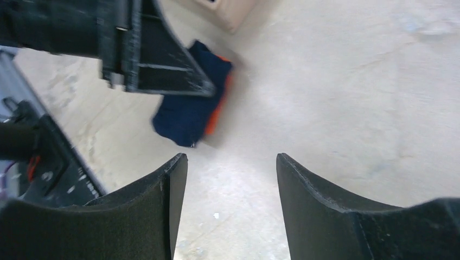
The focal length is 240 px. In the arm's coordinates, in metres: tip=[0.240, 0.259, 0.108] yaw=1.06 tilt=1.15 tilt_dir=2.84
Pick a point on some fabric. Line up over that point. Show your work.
Fabric: pixel (183, 116)
Where the gripper would land: (274, 167)
Error right in the picture ≈ -0.085 m
Error up in the picture ≈ 0.052 m
Picture right, in the arm's axes = (cos(yaw), sin(yaw)) = (cos(1.06), sin(1.06)) = (0.489, 0.872)
Picture up, in the arm's axes = (-sin(yaw), cos(yaw)) = (-0.872, 0.489)
Move = error right * picture right + error up * picture up = -0.085 * (0.489, 0.872) + 0.052 * (-0.872, 0.489) = (-0.087, -0.049) m
New position = tip + move = (0.240, 0.259) + (-0.087, -0.049) = (0.153, 0.210) m
Distance to move = sqrt((-0.087)^2 + (-0.049)^2) = 0.100 m
Lined up to begin with (within 0.02 m)? 0.100 >= 0.02, so no
